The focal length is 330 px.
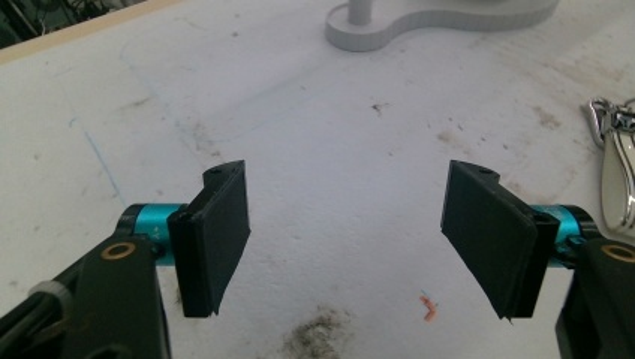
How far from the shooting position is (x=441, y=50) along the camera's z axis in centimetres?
27.4

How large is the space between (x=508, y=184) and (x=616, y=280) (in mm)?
143

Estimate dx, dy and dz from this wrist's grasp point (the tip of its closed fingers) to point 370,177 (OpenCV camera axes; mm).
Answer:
(22, -7, 83)

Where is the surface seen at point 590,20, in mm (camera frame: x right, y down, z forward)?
(255, -147, 299)

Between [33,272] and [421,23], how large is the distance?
328mm

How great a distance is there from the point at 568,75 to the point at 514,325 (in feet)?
0.693

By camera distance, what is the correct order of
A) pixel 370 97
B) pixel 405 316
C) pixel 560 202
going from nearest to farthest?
pixel 405 316, pixel 560 202, pixel 370 97

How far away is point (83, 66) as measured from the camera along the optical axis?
0.272 m

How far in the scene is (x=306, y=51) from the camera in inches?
10.92

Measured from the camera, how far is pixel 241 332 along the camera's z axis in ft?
0.470

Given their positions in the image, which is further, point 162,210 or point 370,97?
point 370,97

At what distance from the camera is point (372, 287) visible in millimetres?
155

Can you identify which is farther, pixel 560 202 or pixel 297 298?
pixel 560 202

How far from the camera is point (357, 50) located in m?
0.273

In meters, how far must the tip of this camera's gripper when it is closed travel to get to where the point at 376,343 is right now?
0.072

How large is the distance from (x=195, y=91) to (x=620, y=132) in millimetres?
284

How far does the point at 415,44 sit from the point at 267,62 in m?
0.129

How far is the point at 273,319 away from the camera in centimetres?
14.7

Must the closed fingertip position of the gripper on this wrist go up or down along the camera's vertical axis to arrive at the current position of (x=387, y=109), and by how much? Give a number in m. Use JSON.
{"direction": "up", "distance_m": 0.056}

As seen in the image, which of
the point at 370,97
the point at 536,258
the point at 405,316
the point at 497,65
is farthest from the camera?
the point at 497,65

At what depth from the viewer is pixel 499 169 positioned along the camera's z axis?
196 mm

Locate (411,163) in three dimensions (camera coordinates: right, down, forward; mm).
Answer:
(59, -9, 200)

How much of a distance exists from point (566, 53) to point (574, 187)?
148mm

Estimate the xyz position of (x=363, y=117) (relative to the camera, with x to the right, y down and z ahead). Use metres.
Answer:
(0.033, -0.043, 0.226)

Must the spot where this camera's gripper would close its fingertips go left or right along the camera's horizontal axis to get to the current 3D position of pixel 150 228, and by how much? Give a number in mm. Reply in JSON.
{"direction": "left", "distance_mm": 51}

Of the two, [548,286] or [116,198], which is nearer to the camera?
[548,286]

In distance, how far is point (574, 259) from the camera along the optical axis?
72mm
